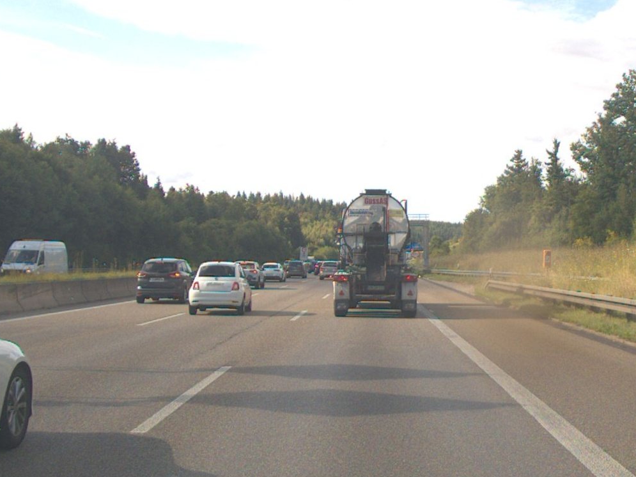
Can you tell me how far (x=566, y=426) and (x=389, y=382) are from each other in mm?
4010

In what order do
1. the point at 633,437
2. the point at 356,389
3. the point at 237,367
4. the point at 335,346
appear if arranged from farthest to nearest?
the point at 335,346 → the point at 237,367 → the point at 356,389 → the point at 633,437

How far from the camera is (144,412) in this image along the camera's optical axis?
10806 millimetres

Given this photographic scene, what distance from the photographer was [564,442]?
8.67 meters

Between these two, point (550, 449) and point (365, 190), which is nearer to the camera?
point (550, 449)

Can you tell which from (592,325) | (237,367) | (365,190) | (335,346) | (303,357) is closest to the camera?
(237,367)

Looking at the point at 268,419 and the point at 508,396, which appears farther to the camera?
the point at 508,396

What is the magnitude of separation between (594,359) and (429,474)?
994 centimetres

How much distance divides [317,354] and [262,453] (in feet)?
29.8

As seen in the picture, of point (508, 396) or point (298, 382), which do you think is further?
point (298, 382)

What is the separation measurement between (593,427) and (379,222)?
67.9 ft

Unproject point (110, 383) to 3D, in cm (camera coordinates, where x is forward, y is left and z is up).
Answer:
(1337, 263, -176)

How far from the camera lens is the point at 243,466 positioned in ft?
25.9

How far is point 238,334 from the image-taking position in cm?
2238

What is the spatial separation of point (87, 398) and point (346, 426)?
3667mm

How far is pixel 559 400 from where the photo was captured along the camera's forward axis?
11538mm

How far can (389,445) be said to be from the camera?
8642 millimetres

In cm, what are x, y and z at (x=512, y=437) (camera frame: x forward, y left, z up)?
(909, -173, -170)

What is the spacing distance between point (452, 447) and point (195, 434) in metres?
2.36

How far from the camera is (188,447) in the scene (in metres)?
8.76

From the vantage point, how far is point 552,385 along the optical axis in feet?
42.3

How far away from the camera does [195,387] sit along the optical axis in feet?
41.9

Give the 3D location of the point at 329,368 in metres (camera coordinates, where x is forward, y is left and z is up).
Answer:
(15.10, -0.17, -1.81)
